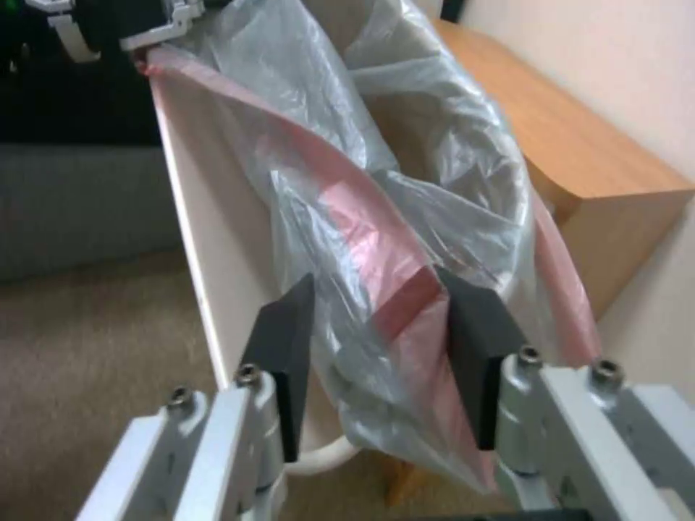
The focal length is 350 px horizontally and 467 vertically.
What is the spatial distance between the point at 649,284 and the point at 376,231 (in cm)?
59.9

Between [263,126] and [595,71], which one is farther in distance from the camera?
[595,71]

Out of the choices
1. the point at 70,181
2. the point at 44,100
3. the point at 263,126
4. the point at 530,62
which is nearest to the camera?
the point at 263,126

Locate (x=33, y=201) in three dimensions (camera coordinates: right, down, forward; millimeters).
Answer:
(-482, -69, 532)

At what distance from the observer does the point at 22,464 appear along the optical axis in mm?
445

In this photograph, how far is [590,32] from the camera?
0.55m

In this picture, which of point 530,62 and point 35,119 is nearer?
point 35,119

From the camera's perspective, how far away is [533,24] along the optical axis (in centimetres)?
62.2

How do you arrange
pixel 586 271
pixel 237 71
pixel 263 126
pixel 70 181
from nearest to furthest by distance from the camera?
pixel 263 126
pixel 237 71
pixel 586 271
pixel 70 181

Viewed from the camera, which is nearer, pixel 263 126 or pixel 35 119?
pixel 263 126

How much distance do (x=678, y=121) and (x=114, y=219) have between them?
87.7cm

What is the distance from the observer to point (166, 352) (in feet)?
1.91

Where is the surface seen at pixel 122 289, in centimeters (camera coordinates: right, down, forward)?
(-40.5, 3.7, 62.7)

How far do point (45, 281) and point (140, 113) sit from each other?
28.4 centimetres

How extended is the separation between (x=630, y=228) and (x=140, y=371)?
687 mm

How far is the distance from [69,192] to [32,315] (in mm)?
160

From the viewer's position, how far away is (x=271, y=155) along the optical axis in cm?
14.6

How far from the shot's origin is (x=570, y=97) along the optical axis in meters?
0.55

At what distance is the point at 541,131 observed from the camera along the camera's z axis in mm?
362

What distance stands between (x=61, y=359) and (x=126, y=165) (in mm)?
247

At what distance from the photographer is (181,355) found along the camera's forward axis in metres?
0.59

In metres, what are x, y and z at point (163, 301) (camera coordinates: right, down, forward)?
(-0.337, 0.054, 0.637)

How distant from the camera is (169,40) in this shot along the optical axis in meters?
0.23
